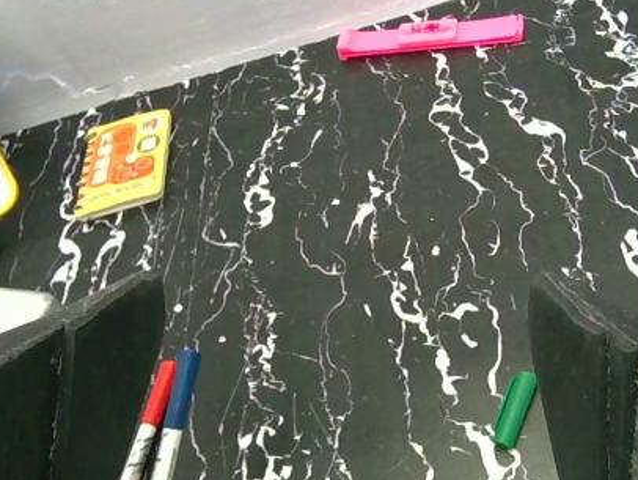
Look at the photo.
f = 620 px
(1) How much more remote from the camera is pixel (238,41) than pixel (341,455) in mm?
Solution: 240
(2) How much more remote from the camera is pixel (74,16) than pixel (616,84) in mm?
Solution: 157
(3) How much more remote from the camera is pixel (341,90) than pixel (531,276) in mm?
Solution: 153
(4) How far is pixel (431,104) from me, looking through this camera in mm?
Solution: 477
